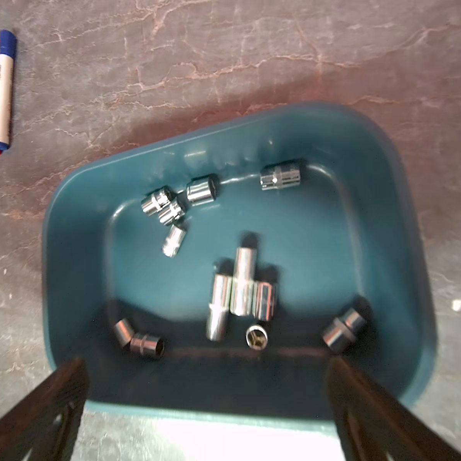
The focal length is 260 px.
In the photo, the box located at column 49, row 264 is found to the left of the gripper.
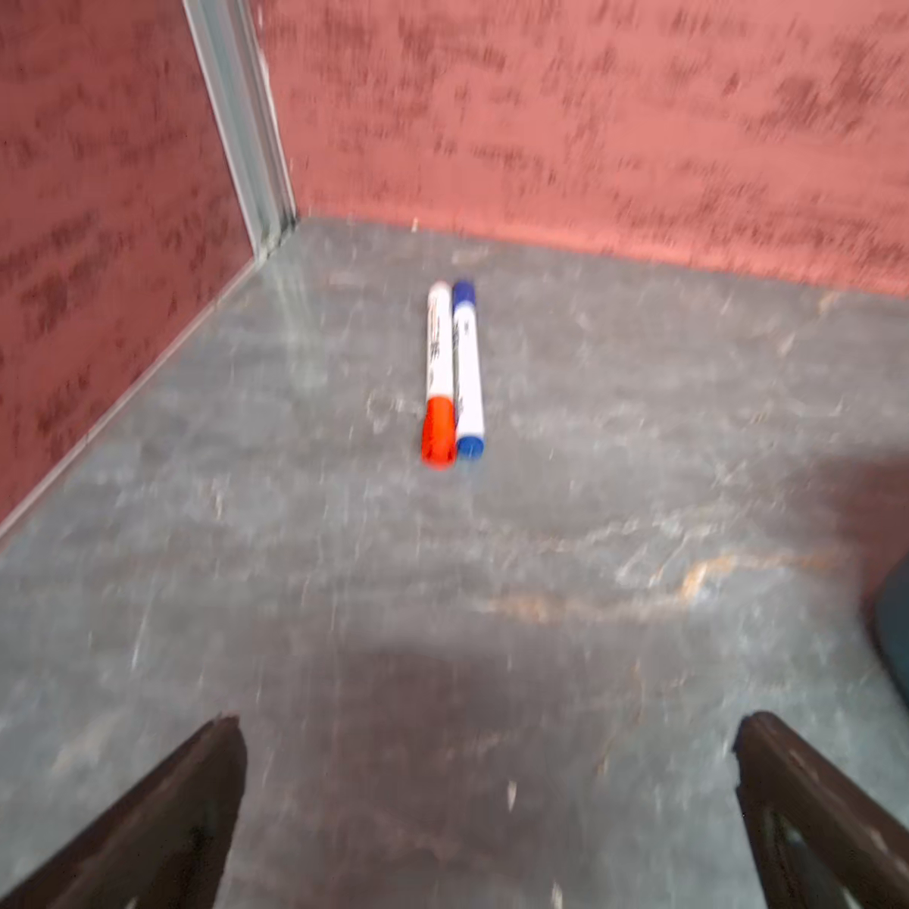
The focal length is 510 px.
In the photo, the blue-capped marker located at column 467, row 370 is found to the left of the gripper.
